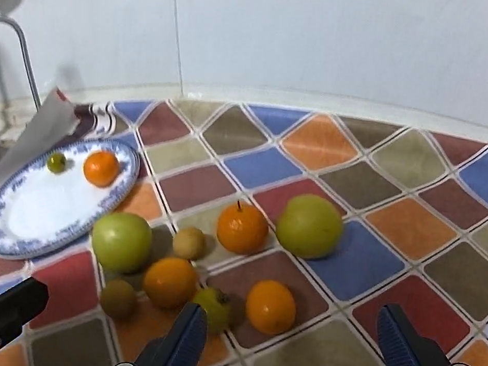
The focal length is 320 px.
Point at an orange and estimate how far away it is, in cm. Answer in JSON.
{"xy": [271, 305], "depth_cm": 19.1}
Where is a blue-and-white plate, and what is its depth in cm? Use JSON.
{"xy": [38, 212], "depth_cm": 27.7}
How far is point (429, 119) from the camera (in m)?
0.356
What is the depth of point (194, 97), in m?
0.396
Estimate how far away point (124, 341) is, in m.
0.187
